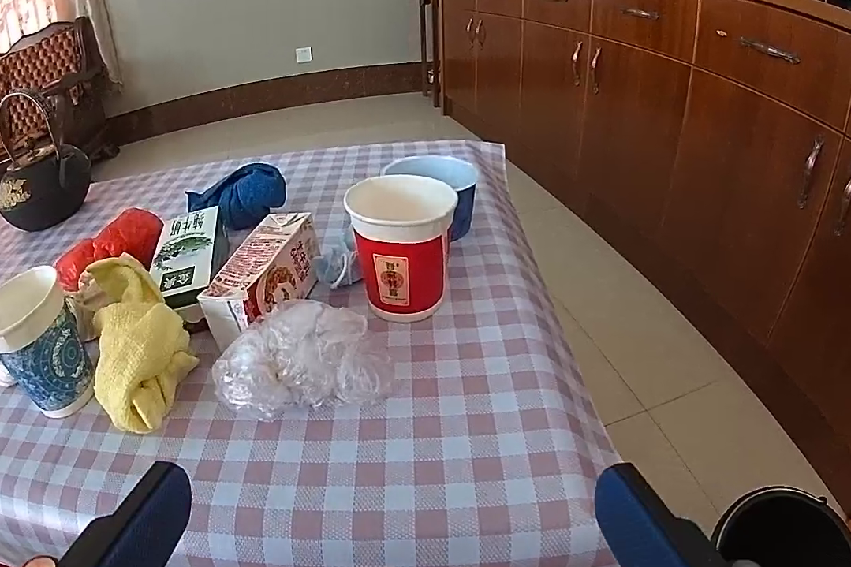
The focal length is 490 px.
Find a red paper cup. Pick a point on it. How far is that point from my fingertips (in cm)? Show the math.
Where the fingertips would meet: at (395, 458), depth ≈ 12.9 cm
Red paper cup: at (415, 264), depth ≈ 28.9 cm
Forward = object depth - fingertip depth = 28.9 - 12.9 = 16.0 cm
Right of the fingertips ≈ 1.3 cm
Down from the fingertips ≈ -7.3 cm
Total distance = sqrt(forward^2 + right^2 + down^2) = sqrt(16.0^2 + 1.3^2 + (-7.3)^2) = 17.6 cm
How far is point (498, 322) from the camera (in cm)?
31.6
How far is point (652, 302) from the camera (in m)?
1.044
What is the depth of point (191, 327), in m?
0.325
